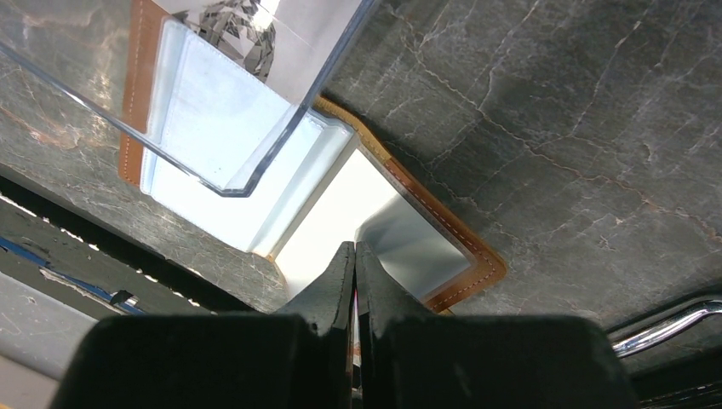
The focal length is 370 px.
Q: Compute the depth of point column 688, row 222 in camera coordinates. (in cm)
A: Approximately 12.8 cm.
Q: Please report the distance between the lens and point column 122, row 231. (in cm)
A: Approximately 22.4 cm.
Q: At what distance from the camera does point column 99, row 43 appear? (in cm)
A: Approximately 14.1 cm.
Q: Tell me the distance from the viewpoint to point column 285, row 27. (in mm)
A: Approximately 113 mm.
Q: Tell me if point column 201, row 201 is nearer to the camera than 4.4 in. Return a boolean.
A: False
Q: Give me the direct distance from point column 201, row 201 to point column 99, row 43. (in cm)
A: Approximately 7.7 cm.
